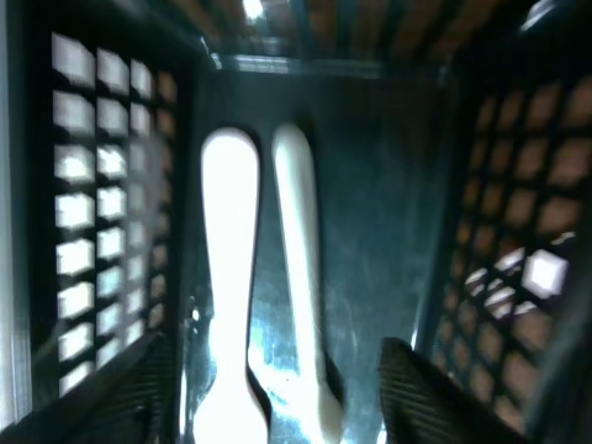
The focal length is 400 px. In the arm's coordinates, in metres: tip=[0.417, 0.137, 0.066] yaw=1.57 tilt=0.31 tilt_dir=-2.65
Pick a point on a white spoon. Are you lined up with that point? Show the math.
White spoon: pixel (231, 421)
Spot straight below the gripper: (298, 280)
Error right in the picture ≈ -0.029 m
Error up in the picture ≈ -0.069 m
Picture right, in the arm's axes = (cos(yaw), sin(yaw)) = (cos(1.57), sin(1.57)) = (0.001, 1.000)
Picture up, in the arm's axes = (-sin(yaw), cos(yaw)) = (-1.000, 0.001)
Move = error right × picture right + error up × picture up = -0.029 × (0.001, 1.000) + (-0.069) × (-1.000, 0.001) = (0.069, -0.029) m
New position = tip + move = (0.417, 0.137) + (0.069, -0.029) = (0.486, 0.108) m
Distance to move = √(0.069² + (-0.029)²) = 0.075 m
Lined up (within 0.02 m)? 0.075 ≥ 0.02, so no
